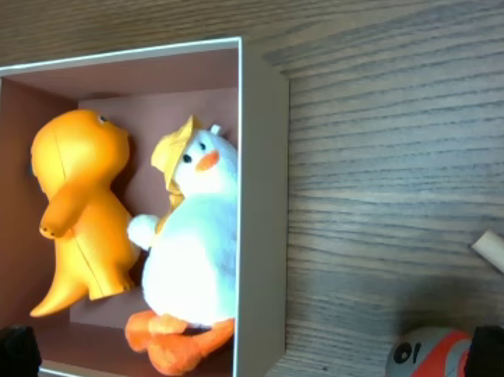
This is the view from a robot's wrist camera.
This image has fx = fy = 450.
Query: If a tool sits on the right side of the red toy in the camera's view and pushes it sideways, will the red toy move away from the gripper?
Result: no
Query: To tap the red toy on the edge nearest to the gripper, which edge should the gripper aim for, left or right as seen by the camera?
Result: left
Query: Is the box near 148,87 more or less of a hazard to an arm working on the left side of the view than to one on the right?
Result: more
Query: Sliding the box near 148,87 straight sideways out of the frame, which way is the shorter trip, left or right?
Result: left
